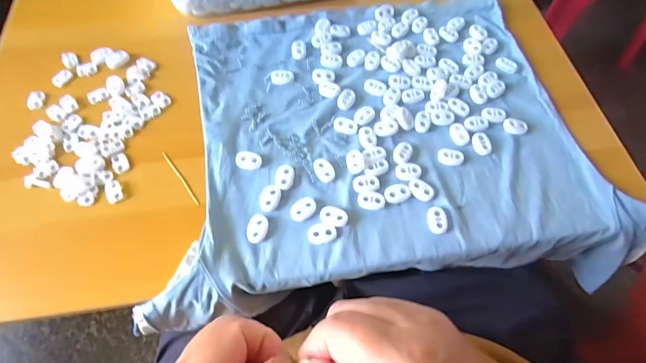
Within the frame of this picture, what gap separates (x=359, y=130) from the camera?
1.100 ft

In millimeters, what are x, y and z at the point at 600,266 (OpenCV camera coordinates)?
(265, 81, 346)

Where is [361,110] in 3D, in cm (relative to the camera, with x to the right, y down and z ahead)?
(3.7, -6.8, 34.6)

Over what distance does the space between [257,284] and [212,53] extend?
0.242 meters

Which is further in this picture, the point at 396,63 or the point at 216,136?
the point at 396,63

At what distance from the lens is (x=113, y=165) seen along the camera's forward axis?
315 millimetres

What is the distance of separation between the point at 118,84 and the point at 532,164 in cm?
40.0

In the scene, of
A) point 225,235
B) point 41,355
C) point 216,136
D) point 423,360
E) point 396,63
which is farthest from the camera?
point 41,355

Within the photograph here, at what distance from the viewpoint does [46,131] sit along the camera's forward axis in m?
0.327

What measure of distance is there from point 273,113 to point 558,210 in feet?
0.872

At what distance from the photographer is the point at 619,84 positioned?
1.212 m

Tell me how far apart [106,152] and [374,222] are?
242 millimetres

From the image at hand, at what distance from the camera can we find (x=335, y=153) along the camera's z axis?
1.072ft

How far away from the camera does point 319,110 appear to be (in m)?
0.345

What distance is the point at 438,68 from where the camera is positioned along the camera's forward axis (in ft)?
1.216

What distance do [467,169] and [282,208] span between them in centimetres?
16.7

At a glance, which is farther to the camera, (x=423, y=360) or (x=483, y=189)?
(x=483, y=189)

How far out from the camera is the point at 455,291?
1.168 ft

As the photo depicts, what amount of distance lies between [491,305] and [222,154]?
0.949 ft

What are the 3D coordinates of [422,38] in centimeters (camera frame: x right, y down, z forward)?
(10.9, -15.6, 39.4)

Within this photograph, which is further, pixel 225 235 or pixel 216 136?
pixel 216 136

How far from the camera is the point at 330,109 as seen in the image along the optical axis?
34.8 cm

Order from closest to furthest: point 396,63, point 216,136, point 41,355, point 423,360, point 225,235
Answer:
point 423,360, point 225,235, point 216,136, point 396,63, point 41,355
